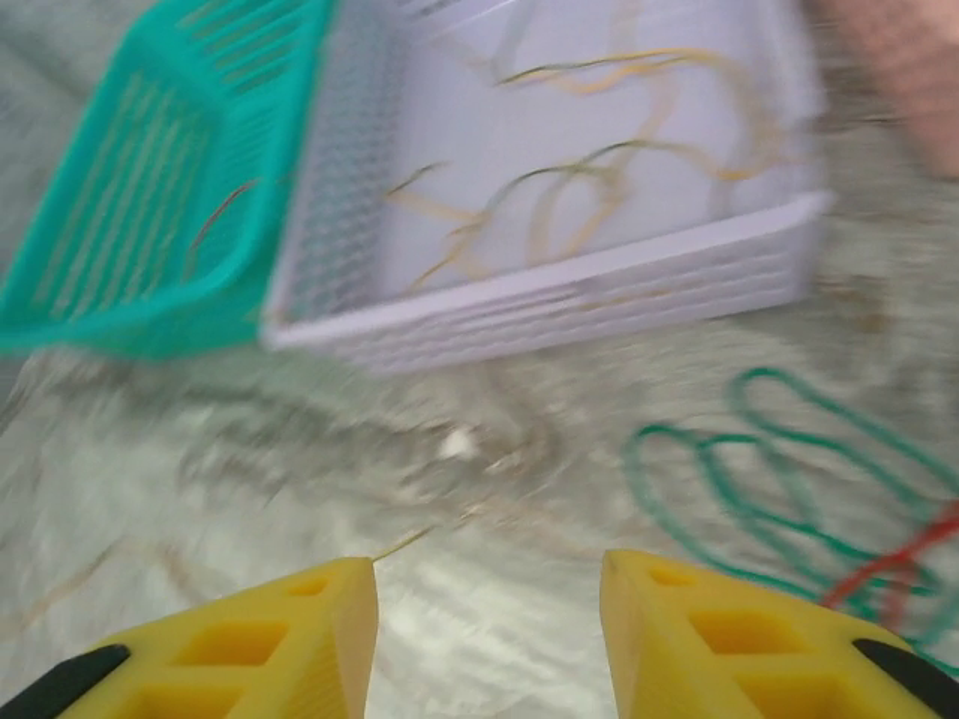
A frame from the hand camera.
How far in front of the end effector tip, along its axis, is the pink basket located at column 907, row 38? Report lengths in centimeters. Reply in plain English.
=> Along where the gripper points, the separation between its tips and the pink basket located at column 907, row 38 is 24.2 cm.
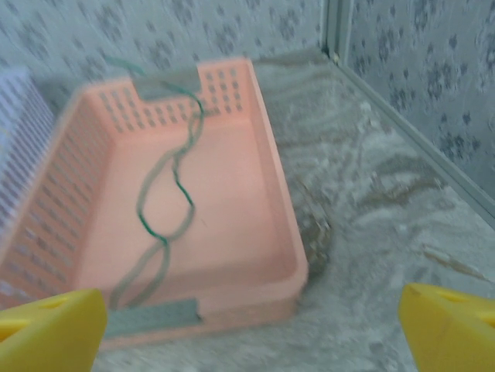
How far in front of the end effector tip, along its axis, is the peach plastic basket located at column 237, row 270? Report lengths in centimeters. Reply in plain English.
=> Along where the gripper points, the separation between its tips and the peach plastic basket located at column 237, row 270 is 14.2 cm.
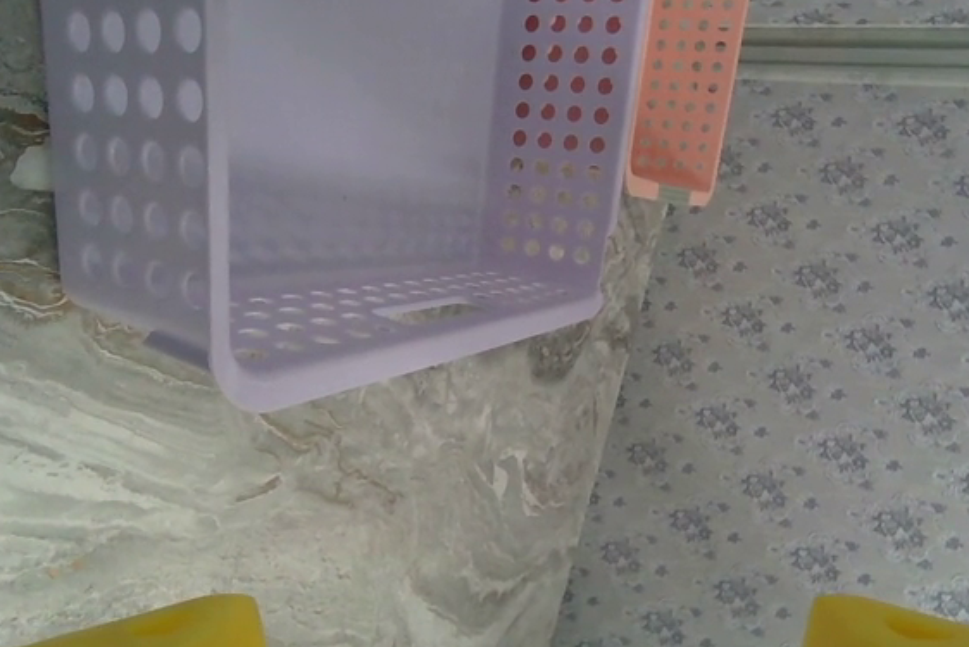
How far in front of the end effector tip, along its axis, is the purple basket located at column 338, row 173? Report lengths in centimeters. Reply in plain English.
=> Along where the gripper points, the separation between its tips and the purple basket located at column 338, row 173 is 23.1 cm.
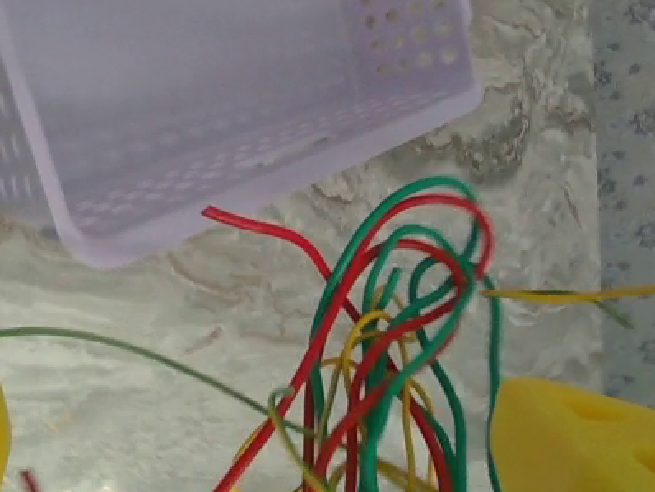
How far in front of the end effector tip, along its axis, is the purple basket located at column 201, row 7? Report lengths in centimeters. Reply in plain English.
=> Along where the gripper points, the separation between its tips and the purple basket located at column 201, row 7 is 27.0 cm.
